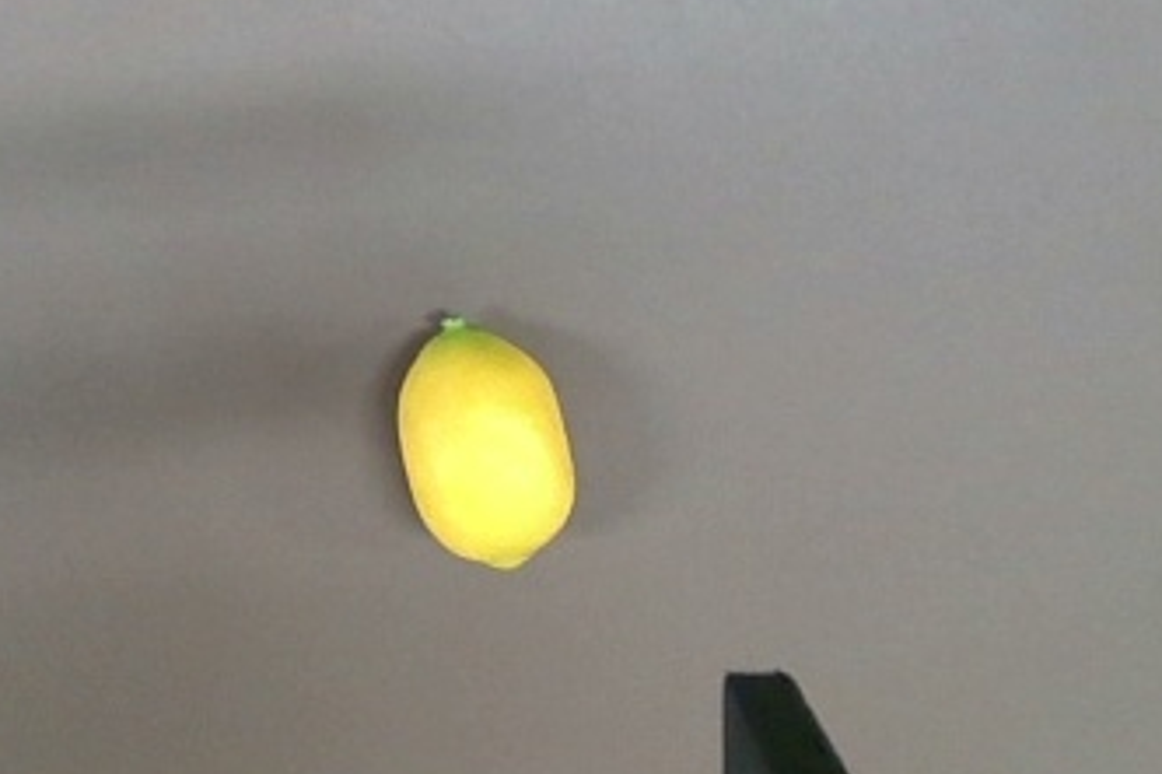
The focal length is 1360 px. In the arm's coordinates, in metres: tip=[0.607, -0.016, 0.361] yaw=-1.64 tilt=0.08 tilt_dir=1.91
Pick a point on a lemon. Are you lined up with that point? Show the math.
Lemon: at (484, 422)
Spot straight below the gripper: (450, 218)
Offset right in the image ≈ 0.014 m
Offset up in the image ≈ -0.060 m
Image right, in the arm's axes = (cos(yaw), sin(yaw)) = (cos(-1.64), sin(-1.64)) = (-0.069, -0.998)
Image up, in the arm's axes = (-sin(yaw), cos(yaw)) = (0.998, -0.069)
Move = offset right × image right + offset up × image up = 0.014 × (-0.069, -0.998) + (-0.060) × (0.998, -0.069) = (-0.061, -0.010) m
New position = tip + move = (0.607, -0.016) + (-0.061, -0.010) = (0.546, -0.026) m
Length of the move = √((-0.061)² + (-0.010)²) = 0.062 m
Lined up (within 0.02 m)? 0.062 ≥ 0.02, so no
